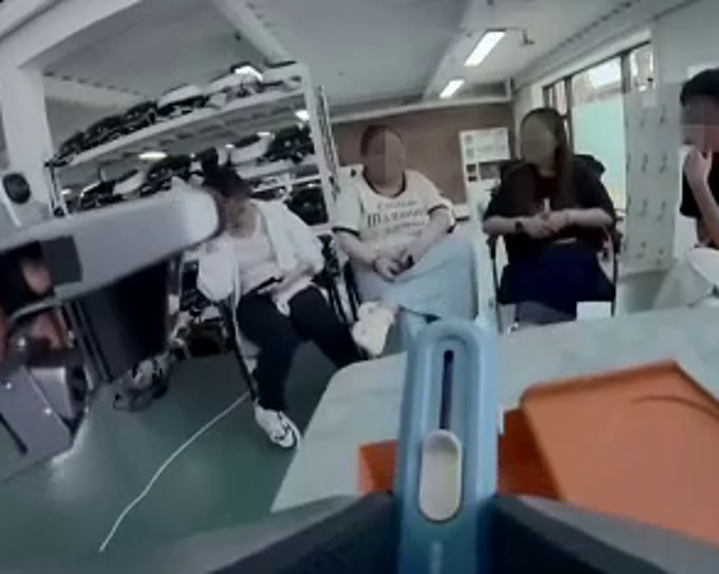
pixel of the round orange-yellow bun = round orange-yellow bun not visible
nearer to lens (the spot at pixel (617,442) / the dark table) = dark table not visible
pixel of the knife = (440,452)
